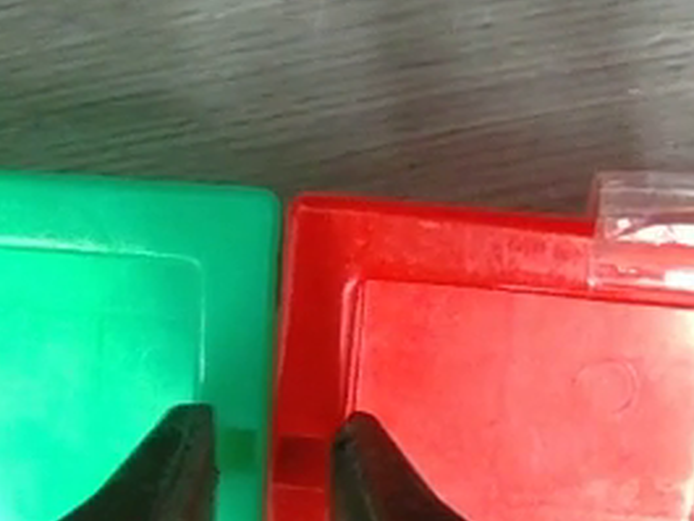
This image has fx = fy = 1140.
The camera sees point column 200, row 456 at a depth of 5.0 inches.
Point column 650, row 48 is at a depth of 8.5 inches.
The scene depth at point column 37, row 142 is 8.8 inches.
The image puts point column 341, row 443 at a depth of 5.2 inches.
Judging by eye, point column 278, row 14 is 8.6 inches from the camera.
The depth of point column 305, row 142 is 8.7 inches.
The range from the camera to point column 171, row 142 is 8.8 inches.
